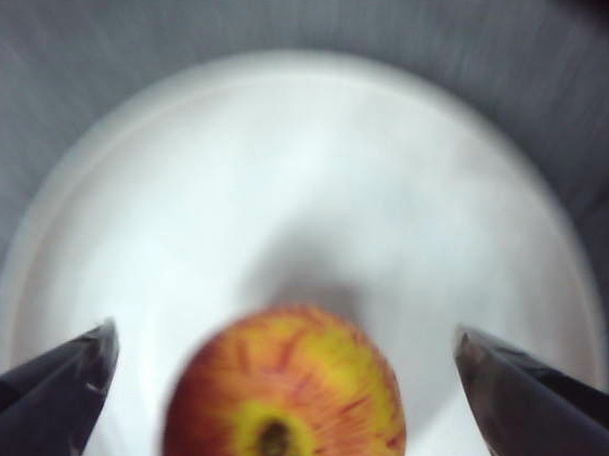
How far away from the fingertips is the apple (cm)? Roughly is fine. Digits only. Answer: 2
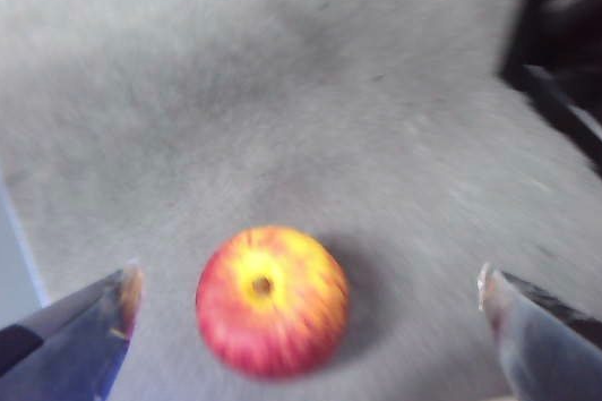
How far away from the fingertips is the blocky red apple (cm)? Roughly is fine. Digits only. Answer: 9
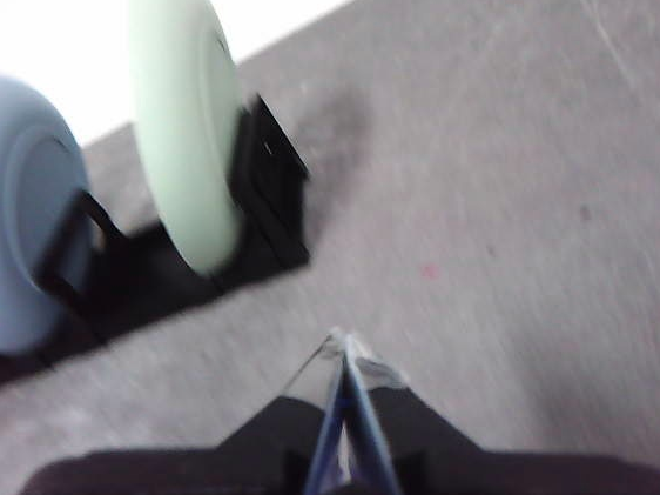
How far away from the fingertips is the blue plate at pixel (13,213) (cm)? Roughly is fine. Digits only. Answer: 31
